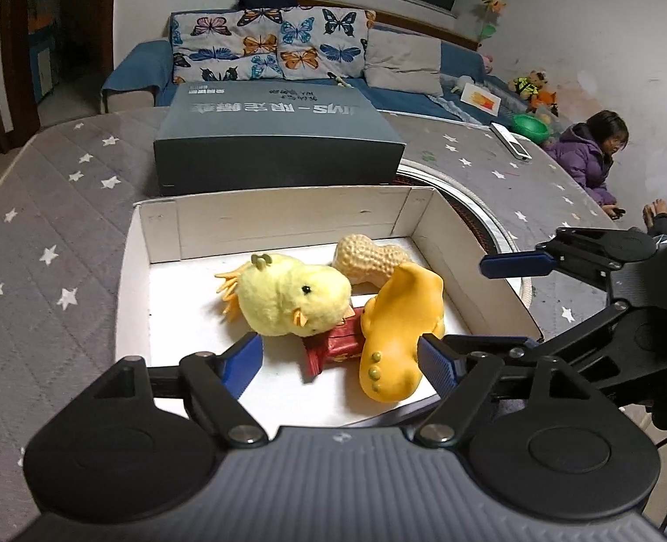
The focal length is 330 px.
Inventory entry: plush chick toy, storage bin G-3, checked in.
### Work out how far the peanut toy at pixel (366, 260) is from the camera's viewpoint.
25.4 cm

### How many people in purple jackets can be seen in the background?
One

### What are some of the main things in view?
Plush toys, white tray, dark box, gripper, sofa, cushions

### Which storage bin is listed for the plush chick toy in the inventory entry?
The plush chick toy is listed in storage bin G-3.

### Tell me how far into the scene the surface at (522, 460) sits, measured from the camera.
4.6 cm

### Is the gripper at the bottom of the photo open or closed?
It is open.

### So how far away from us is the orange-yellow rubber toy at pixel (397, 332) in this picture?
19.9 cm

